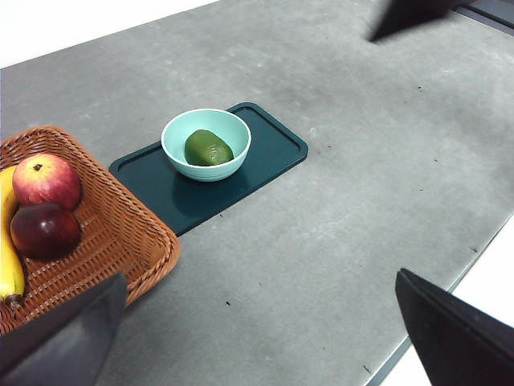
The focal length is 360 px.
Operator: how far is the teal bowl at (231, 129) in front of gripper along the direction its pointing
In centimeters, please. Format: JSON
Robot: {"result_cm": 41.4}
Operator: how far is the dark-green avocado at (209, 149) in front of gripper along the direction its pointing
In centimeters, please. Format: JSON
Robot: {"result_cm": 37.3}
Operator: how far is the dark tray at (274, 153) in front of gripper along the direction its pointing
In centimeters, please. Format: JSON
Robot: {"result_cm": 43.7}
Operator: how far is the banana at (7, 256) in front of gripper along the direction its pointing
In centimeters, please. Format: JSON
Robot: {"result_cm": 23.0}
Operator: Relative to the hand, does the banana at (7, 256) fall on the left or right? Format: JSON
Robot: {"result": "left"}
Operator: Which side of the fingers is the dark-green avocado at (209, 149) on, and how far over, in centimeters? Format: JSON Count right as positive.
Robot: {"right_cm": -7.4}
